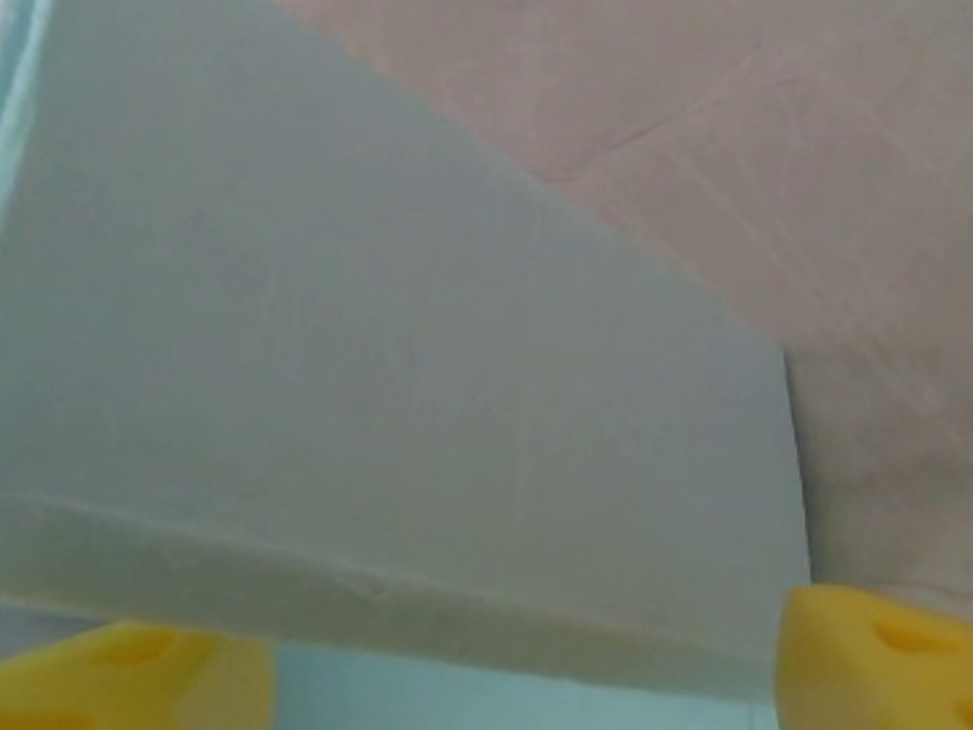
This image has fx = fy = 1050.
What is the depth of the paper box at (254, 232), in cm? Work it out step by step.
Actual size ≈ 4.3 cm
Edge pixels: (202, 621), (284, 14)
Size in the image = sqrt((284 - 202)^2 + (621 - 14)^2) = 613 px
Depth = focal length * actual size / size in the image = 1050 * 4.3 / 613 = 7.4 cm
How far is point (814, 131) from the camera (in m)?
0.140
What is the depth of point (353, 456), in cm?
7.3
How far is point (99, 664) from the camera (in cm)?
7.6
